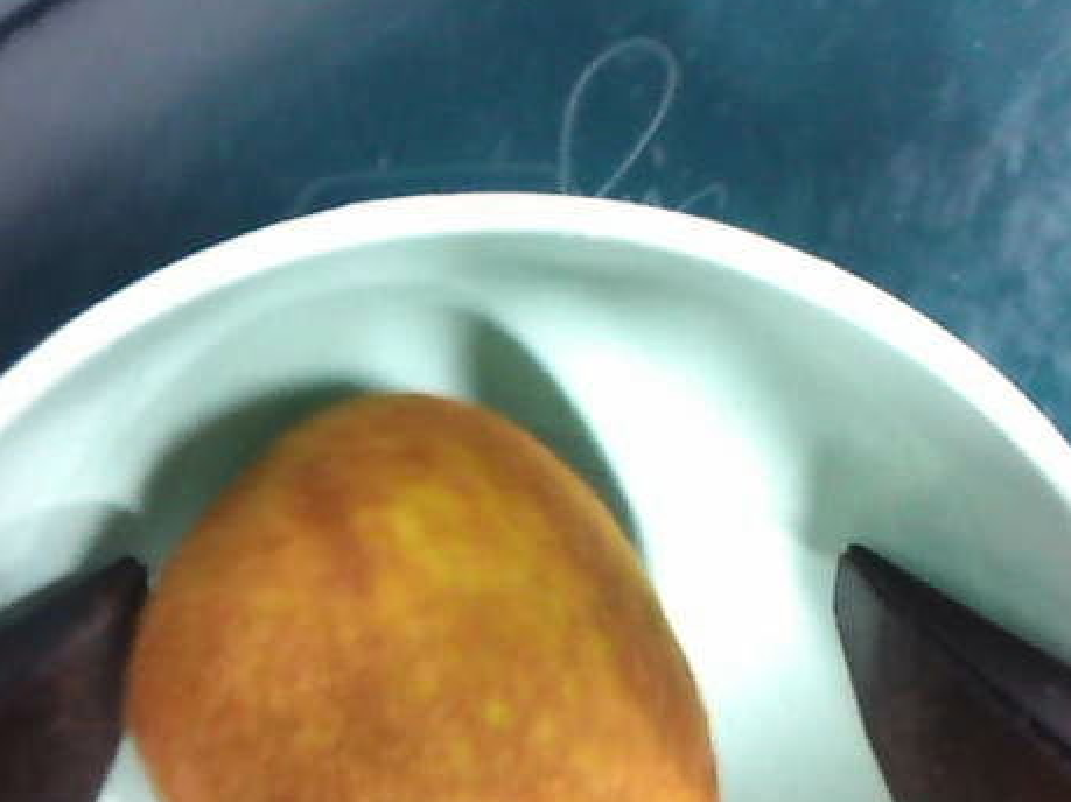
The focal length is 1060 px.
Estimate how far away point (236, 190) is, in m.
0.153
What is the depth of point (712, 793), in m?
0.105
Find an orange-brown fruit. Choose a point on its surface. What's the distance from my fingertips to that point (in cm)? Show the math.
Where the fingertips would meet: at (506, 581), depth ~ 12.3 cm
Orange-brown fruit: at (423, 653), depth ~ 10.3 cm
Ahead = object depth - fingertip depth = 10.3 - 12.3 = -2.0 cm
Right of the fingertips ~ -0.8 cm
Down from the fingertips ~ 0.2 cm
Total distance = sqrt(ahead**2 + right**2 + down**2) = sqrt((-2.0)**2 + (-0.8)**2 + 0.2**2) = 2.2 cm
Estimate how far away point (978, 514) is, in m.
0.114
